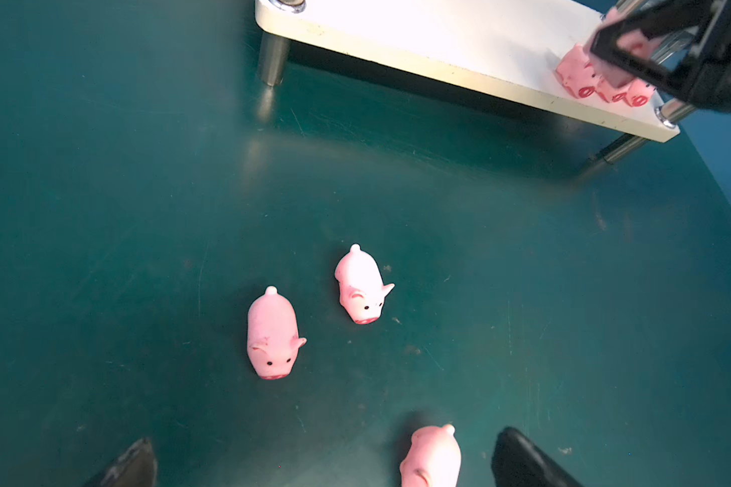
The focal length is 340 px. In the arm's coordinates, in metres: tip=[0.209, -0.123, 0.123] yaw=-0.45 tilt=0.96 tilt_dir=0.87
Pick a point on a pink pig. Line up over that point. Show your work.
Pink pig: pixel (274, 345)
Going straight down, the gripper lands at: (251, 439)
Offset right in the image: about 0.005 m
Offset up in the image: about 0.045 m
Image right, in the arm's axes = (cos(yaw), sin(yaw)) = (cos(-0.45), sin(-0.45)) = (0.900, -0.435)
Image up, in the arm's axes = (-sin(yaw), cos(yaw)) = (0.435, 0.900)
Move = offset right * image right + offset up * image up = 0.005 * (0.900, -0.435) + 0.045 * (0.435, 0.900) = (0.024, 0.038) m
Goal = tip + move = (0.209, -0.123) + (0.024, 0.038) = (0.233, -0.085) m
Distance to move = sqrt(0.024^2 + 0.038^2) = 0.045 m
Lined up already (within 0.02 m)? 0.045 >= 0.02, so no
